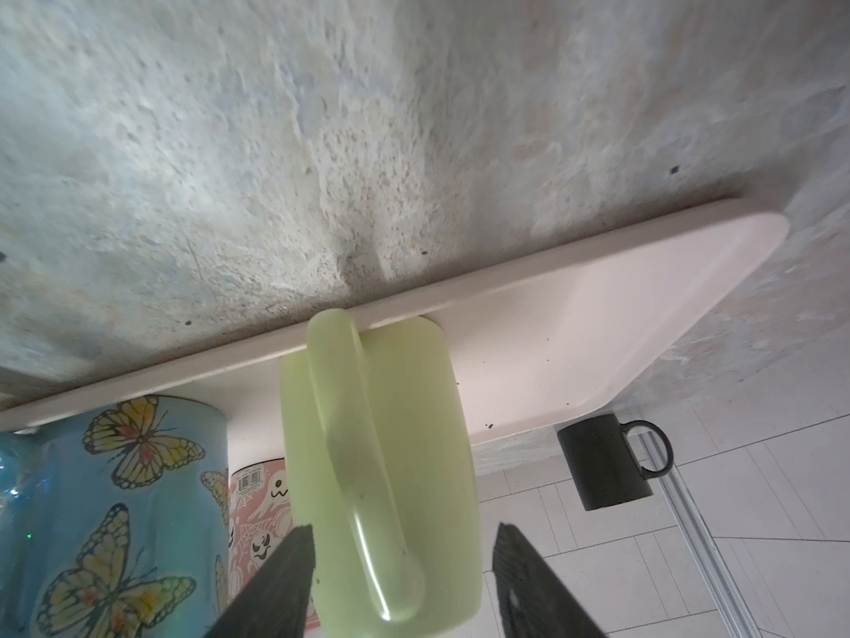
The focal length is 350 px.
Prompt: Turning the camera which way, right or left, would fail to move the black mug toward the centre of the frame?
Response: left

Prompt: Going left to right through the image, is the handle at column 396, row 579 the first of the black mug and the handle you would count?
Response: yes

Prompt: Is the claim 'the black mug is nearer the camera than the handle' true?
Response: no

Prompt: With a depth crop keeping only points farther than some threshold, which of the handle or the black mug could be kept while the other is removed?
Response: the black mug

